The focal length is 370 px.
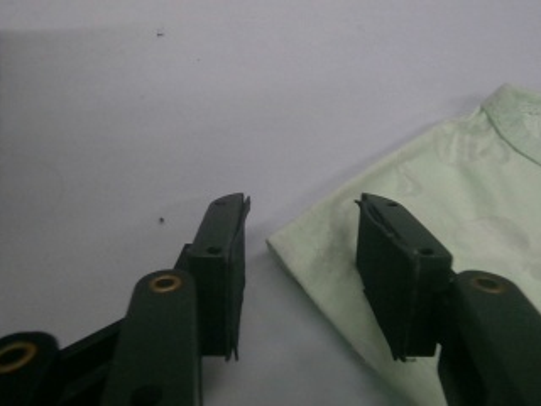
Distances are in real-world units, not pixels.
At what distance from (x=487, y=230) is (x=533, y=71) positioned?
0.348 ft

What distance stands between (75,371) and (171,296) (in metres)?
0.020

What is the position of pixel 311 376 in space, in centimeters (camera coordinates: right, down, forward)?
(1.1, 4.5, 9.6)

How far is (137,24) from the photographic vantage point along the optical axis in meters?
0.167

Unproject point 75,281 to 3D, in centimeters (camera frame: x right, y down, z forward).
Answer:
(-5.5, 2.2, 10.2)

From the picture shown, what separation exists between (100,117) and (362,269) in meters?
0.108

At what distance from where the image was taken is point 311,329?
4.04 inches

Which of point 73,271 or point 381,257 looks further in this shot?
point 73,271

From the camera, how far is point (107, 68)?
5.90 inches

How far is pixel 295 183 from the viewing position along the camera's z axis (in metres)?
0.129

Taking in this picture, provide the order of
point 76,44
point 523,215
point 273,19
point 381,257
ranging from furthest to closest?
1. point 273,19
2. point 76,44
3. point 523,215
4. point 381,257

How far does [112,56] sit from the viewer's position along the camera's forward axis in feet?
0.505

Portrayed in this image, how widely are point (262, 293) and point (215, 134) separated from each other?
63 millimetres

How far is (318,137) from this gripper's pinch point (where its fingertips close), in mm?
44

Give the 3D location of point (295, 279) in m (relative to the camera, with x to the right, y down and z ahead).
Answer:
(0.007, 0.023, 0.109)

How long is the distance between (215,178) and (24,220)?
0.197 feet

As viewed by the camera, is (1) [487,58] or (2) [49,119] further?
(1) [487,58]

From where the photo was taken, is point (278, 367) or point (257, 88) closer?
point (278, 367)

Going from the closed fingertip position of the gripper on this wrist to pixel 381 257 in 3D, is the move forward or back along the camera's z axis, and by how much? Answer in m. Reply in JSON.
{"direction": "back", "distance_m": 0.032}

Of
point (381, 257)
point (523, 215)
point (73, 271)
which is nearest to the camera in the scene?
point (381, 257)

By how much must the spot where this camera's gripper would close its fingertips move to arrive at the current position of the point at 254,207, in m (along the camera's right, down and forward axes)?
(-0.013, -0.006, 0.008)

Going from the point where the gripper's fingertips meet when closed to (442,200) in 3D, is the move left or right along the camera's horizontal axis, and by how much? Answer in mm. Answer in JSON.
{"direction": "right", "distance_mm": 54}

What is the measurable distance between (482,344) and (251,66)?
139 millimetres

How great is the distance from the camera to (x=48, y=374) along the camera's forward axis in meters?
0.052

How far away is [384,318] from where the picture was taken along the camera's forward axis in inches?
3.15

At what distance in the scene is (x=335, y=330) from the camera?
103 millimetres

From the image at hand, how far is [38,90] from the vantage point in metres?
0.139
